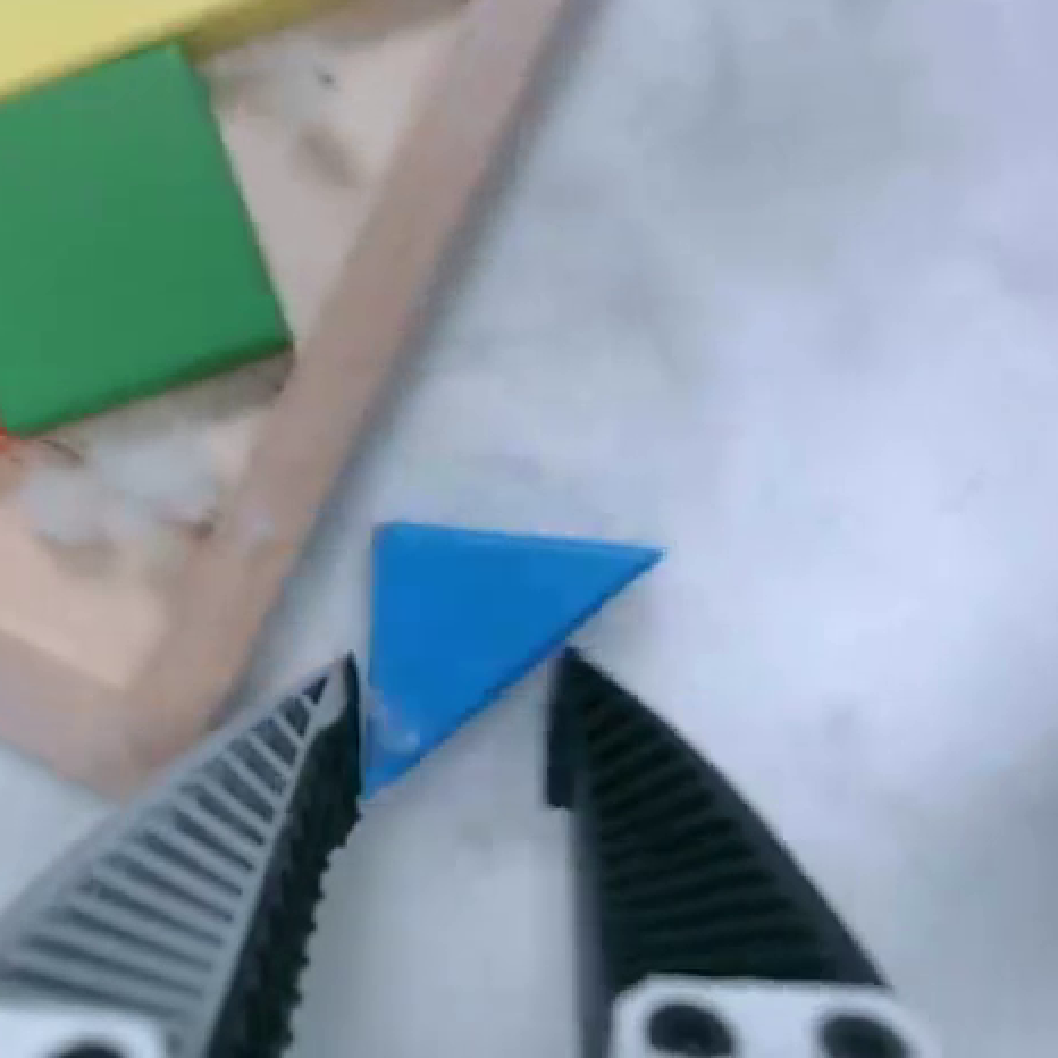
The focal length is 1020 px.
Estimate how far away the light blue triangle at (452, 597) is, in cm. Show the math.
Physical size ≈ 2.3 cm
Edge pixels: (392, 522), (518, 680)
Apparent size = √((518 − 392)² + (680 − 522)²) = 202 px
Distance from the camera = focal length × physical size / apparent size = 1020 × 2.3 / 202 = 11.6 cm
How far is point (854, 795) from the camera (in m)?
0.127
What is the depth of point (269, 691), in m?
0.127
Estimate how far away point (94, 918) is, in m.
0.086
